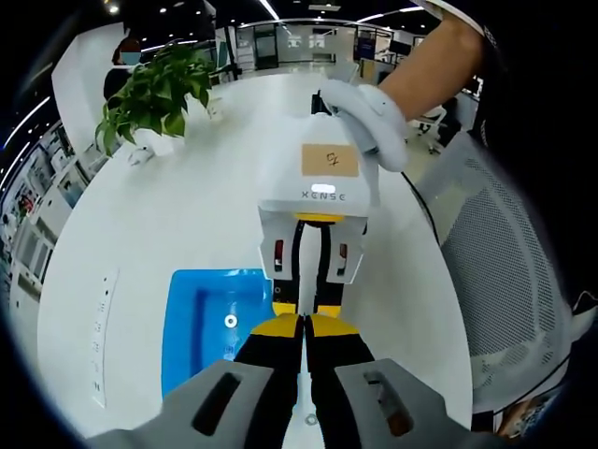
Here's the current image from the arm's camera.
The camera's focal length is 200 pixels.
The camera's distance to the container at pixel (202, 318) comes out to 20.8 cm.
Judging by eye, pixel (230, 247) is 27.8 cm from the camera.
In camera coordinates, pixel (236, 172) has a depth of 39.0 cm.
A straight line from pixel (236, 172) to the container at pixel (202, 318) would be 29.3 cm long.
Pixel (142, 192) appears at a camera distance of 37.6 cm.
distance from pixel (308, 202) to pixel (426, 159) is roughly 220.5 cm
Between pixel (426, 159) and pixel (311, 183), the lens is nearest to pixel (311, 183).
